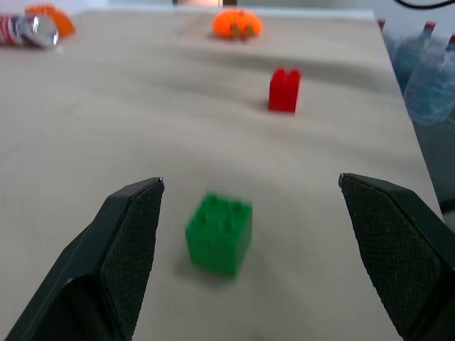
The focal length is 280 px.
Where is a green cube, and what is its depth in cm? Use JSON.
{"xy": [218, 229], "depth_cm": 15.3}
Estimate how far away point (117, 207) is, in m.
0.07
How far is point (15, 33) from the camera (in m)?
0.51
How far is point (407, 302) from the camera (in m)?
0.07
